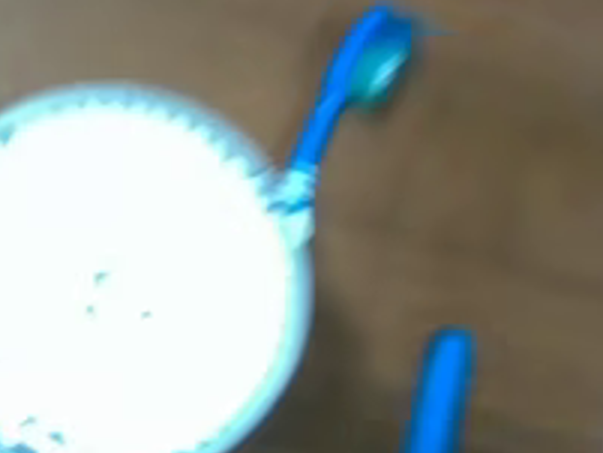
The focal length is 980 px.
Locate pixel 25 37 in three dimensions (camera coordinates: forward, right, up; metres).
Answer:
(0.272, -0.079, 0.054)

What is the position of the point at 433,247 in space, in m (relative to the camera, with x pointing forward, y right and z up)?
(0.294, 0.038, -0.006)

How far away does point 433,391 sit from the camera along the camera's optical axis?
0.28 metres

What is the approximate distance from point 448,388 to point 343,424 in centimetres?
3.1

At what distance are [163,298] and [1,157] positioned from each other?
0.139 feet

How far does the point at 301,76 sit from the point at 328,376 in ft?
0.29

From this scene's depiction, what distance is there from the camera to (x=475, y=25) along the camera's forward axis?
0.31 meters

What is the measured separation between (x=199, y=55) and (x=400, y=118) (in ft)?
0.21

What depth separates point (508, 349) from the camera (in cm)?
29.6

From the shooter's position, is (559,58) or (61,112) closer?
(61,112)

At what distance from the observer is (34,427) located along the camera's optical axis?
18.7cm

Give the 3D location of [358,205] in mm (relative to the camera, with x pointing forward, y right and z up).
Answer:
(290, 16, 6)

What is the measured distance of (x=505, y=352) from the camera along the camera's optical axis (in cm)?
29.6

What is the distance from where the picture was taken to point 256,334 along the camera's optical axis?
0.654 feet

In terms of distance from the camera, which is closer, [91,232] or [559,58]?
[91,232]

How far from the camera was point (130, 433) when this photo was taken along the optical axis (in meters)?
0.19

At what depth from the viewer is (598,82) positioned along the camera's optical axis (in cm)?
31.5

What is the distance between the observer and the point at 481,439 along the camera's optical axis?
11.45 inches

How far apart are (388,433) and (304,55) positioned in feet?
0.37

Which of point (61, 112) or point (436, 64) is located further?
point (436, 64)
